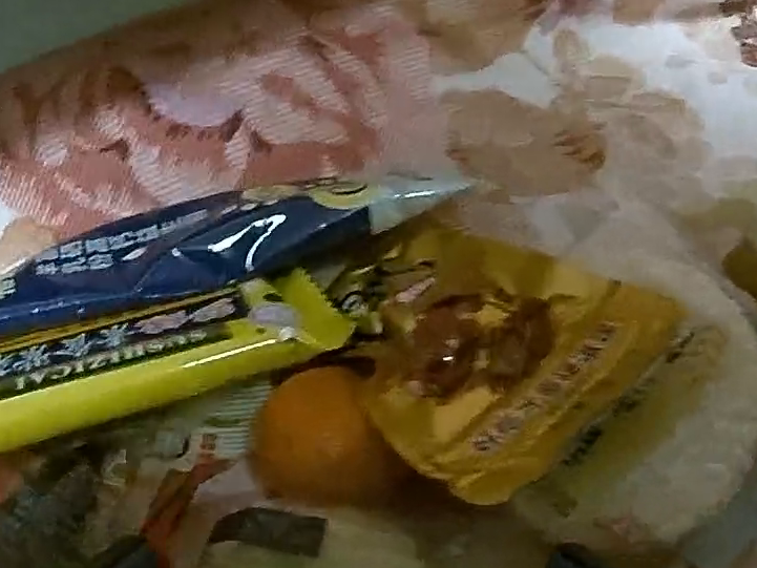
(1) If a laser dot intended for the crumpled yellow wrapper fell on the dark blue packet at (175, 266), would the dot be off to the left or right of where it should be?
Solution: Left.
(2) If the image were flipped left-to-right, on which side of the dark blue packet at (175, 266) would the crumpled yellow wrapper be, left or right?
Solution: Left.
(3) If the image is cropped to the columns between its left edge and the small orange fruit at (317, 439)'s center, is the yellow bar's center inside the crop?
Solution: Yes.
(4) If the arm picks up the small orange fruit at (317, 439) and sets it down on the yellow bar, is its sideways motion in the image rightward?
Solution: No.
